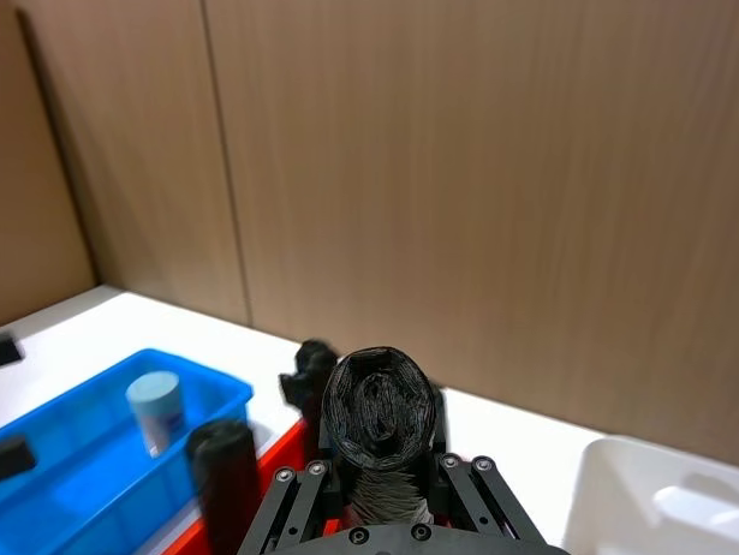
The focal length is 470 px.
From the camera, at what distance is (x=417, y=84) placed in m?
0.484

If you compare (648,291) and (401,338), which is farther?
(401,338)

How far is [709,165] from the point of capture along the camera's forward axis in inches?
15.45

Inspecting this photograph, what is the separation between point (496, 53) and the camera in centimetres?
43.7

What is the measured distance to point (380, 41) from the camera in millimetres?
485

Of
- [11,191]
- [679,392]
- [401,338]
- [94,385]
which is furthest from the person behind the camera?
[11,191]

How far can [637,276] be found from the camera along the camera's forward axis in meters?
0.453

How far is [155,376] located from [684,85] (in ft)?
1.830

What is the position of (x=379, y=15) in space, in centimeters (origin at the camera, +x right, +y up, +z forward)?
(1.0, 26.5, 47.5)

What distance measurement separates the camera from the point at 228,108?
608 millimetres

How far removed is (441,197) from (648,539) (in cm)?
36.0

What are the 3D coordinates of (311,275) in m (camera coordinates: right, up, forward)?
(-0.079, 0.002, 0.650)

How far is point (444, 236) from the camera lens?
1.751 feet

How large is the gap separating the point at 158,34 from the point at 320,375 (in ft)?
1.687

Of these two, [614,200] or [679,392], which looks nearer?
[614,200]

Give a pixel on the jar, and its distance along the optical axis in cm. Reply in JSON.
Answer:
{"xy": [156, 411], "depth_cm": 47.0}

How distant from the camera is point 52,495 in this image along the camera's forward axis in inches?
18.13

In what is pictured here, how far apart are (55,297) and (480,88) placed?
802 millimetres
